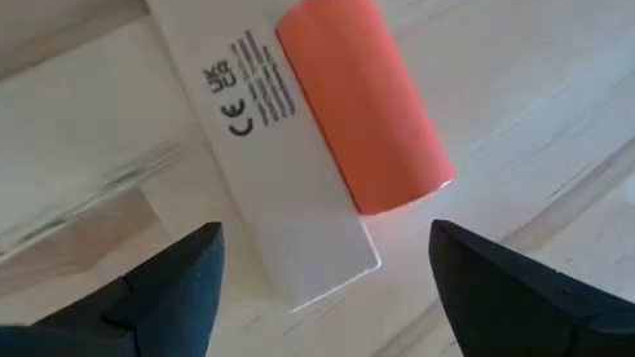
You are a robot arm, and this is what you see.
[request] What's the camera depth reading for the point at (573, 49)?
[reply] ~16.9 cm
[request] What's the 3D distance the point at (135, 129) to the point at (84, 142)?
[reply] ~1.5 cm
[request] Q: distance between the point at (272, 111) and the point at (476, 237)?
[reply] ~6.3 cm
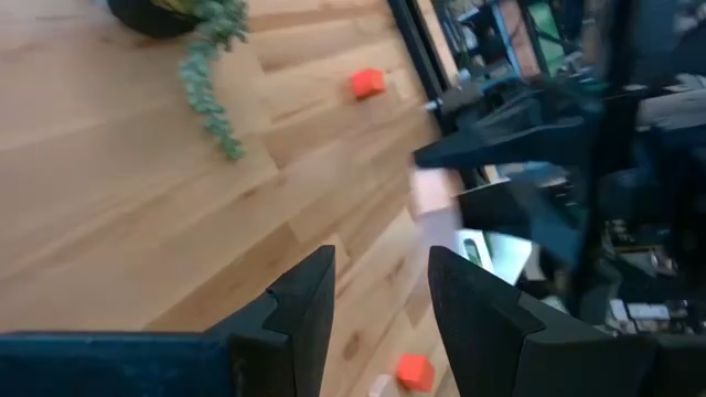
[request] What's the camera depth reading for the point at (395, 220)?
[reply] ~47.8 cm
[request] What's the 3D distance the point at (387, 216) to the point at (64, 304)?
[reply] ~33.8 cm
[request] Q: distance between the point at (395, 220) and the point at (204, 280)?
[reply] ~26.8 cm
